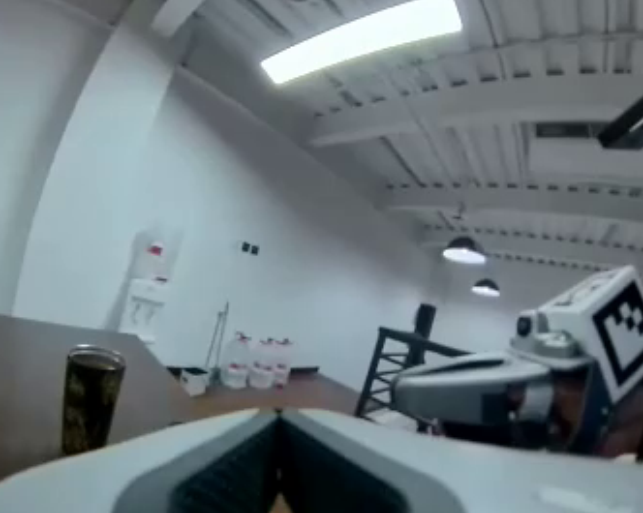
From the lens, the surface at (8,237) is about 1.16 metres away.
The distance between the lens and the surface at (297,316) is 3.22 metres.
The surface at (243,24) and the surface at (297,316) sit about 2.83 metres from each other.
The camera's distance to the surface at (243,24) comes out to 1.83 metres.
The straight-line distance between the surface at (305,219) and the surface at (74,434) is 2.96 metres.
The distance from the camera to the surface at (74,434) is 0.26 metres.
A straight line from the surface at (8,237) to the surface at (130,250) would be 0.86 metres long.
